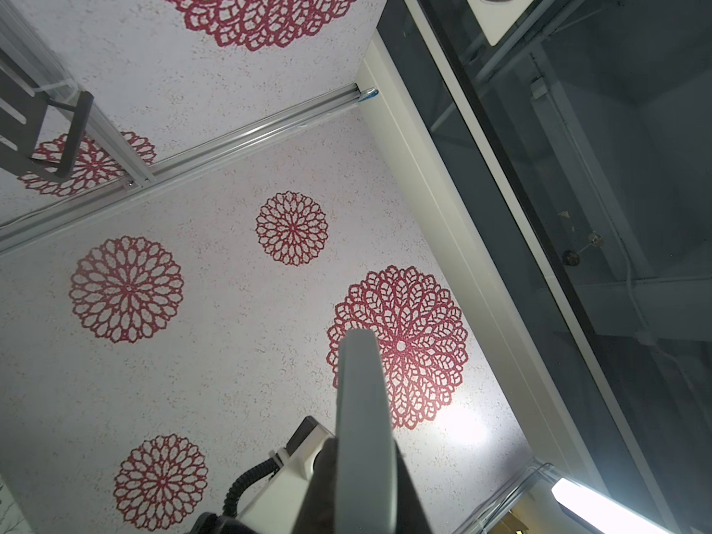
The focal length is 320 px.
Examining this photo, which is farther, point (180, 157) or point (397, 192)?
point (397, 192)

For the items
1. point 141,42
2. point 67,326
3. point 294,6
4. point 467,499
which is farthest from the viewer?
point 467,499

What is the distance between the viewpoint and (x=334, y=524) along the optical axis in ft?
0.20

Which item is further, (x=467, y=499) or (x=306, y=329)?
(x=467, y=499)

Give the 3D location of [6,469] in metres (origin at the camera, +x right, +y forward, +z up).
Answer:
(-0.649, 0.600, -0.354)

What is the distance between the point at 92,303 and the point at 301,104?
608mm

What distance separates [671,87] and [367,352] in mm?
2645

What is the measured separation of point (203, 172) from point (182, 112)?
0.529 ft

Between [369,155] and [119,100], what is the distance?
0.53 m

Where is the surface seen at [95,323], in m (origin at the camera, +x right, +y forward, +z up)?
(-0.530, 0.663, -0.108)

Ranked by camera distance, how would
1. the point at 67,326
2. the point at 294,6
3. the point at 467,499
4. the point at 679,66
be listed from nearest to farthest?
the point at 294,6 → the point at 67,326 → the point at 467,499 → the point at 679,66

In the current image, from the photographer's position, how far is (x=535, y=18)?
1532 millimetres

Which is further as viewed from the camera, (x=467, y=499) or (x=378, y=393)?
(x=467, y=499)

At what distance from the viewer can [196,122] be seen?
643mm

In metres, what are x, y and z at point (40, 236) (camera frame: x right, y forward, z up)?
(-0.618, 0.640, 0.056)

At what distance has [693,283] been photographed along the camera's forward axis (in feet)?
5.54

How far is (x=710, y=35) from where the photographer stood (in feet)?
5.21

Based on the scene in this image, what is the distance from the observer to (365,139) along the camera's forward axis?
85.8 cm

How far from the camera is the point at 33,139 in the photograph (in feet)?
1.28

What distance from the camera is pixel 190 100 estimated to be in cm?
57.7

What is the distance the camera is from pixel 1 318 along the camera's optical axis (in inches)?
24.55

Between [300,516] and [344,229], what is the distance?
76.3cm

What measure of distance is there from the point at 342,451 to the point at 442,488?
2.991 ft
